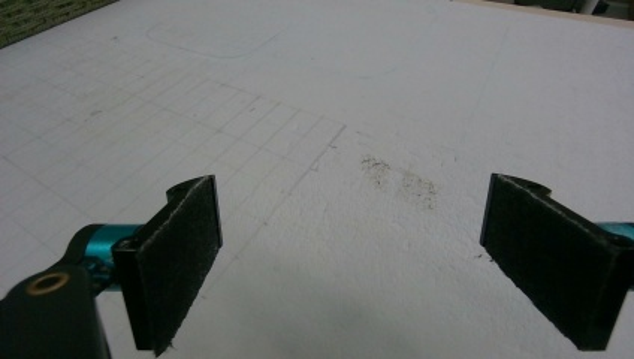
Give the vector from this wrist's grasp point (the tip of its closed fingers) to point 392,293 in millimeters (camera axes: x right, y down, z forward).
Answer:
(26, 46, 36)

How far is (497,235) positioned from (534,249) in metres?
0.015

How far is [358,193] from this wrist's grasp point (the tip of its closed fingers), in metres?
0.079

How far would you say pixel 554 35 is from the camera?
308 mm

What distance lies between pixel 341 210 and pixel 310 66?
0.160m

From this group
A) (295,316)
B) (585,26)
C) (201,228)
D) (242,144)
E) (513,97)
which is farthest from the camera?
(585,26)

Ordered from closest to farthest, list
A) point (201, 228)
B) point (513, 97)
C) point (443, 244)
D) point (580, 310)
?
1. point (580, 310)
2. point (201, 228)
3. point (443, 244)
4. point (513, 97)

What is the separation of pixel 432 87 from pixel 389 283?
17.2 cm

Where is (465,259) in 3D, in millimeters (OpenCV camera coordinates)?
(73, 39, 158)

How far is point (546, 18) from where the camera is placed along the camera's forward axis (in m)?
0.333

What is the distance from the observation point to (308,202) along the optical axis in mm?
187

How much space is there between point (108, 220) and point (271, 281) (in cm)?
10.5

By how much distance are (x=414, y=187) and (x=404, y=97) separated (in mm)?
91

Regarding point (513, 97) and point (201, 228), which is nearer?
point (201, 228)

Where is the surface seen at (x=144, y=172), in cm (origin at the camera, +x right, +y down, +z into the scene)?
(-11.1, -0.4, 21.0)

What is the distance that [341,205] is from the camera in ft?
0.603

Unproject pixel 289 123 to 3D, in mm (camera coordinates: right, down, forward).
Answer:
(-20, -40, 236)

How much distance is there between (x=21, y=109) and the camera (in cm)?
26.7

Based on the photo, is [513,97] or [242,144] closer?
[242,144]

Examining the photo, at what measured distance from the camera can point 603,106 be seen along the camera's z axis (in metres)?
0.232

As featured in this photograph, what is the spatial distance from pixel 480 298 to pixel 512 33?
28.2cm

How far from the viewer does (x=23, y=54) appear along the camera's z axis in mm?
335

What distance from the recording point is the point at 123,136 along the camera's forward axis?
236 mm

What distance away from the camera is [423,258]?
6.30 inches

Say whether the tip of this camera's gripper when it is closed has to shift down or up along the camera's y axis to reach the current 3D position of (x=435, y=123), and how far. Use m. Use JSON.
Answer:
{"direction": "up", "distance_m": 0.046}

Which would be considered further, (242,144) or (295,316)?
(242,144)

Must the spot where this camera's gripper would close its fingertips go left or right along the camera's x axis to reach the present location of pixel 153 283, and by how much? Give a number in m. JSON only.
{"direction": "left", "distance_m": 0.042}
